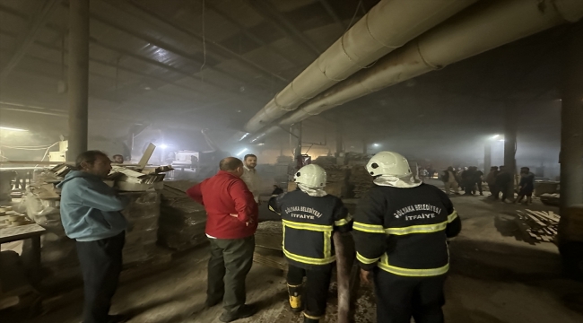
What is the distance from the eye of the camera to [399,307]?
5.57 ft

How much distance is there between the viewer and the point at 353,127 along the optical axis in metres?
14.4

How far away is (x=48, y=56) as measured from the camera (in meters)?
5.46

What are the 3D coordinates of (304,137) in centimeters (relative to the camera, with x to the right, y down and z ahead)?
(85, -155, 1538)

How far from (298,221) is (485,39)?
2530mm

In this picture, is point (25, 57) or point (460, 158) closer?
point (25, 57)

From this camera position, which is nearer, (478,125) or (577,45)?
(577,45)

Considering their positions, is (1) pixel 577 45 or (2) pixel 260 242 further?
(1) pixel 577 45

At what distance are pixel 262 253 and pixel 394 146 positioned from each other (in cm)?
1881

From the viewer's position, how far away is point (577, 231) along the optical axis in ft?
10.4

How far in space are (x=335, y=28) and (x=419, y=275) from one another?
4287 mm

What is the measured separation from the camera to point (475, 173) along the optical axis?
10.7 meters

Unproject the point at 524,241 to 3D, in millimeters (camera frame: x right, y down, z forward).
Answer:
(4779, 1648, 4848)

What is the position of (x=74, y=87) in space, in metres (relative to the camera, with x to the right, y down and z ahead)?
(-3.15, -1.08, 3.44)

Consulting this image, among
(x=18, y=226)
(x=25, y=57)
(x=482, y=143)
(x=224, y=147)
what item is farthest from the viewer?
(x=482, y=143)

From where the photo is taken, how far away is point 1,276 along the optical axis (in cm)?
233

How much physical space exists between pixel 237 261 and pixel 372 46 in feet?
9.17

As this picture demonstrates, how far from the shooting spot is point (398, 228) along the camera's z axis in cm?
165

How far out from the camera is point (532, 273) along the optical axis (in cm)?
354

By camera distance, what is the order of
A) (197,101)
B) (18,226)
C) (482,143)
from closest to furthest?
(18,226), (197,101), (482,143)

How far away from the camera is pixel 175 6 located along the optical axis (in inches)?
151

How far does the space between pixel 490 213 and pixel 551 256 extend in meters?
3.30

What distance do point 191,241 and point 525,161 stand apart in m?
24.0
